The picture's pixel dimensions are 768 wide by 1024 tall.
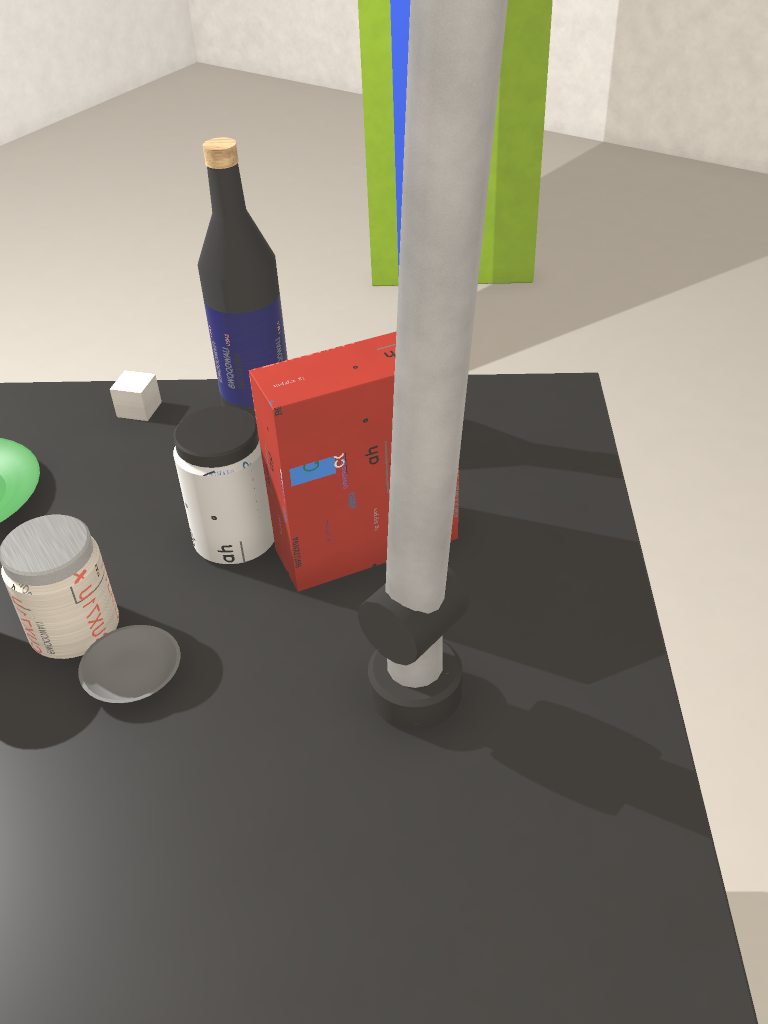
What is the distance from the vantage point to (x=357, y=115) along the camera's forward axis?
421.3 centimetres

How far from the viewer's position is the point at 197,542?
908mm

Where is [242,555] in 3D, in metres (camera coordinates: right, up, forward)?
(-0.129, -0.040, 0.904)

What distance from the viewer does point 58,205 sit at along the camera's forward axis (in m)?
3.64

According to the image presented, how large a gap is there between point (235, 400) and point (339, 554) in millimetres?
248

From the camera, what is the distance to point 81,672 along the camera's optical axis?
0.81 metres

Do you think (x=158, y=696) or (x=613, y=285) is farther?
(x=613, y=285)

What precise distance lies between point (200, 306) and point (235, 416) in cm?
228.0

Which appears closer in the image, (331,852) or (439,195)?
(439,195)

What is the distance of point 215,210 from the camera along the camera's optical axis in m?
0.92

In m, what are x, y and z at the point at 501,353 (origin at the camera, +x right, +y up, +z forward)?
(0.329, 0.444, 2.778)

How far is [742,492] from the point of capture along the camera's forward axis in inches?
90.41

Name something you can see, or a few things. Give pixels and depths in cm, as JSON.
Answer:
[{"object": "jar", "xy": [223, 484], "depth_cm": 84.7}, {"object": "bottle", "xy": [238, 282], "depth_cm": 94.2}]

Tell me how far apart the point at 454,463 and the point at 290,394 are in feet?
0.66

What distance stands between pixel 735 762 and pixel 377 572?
1126 millimetres

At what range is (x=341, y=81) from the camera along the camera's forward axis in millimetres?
4431

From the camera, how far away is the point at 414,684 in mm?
754

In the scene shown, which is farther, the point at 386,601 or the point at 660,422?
the point at 660,422
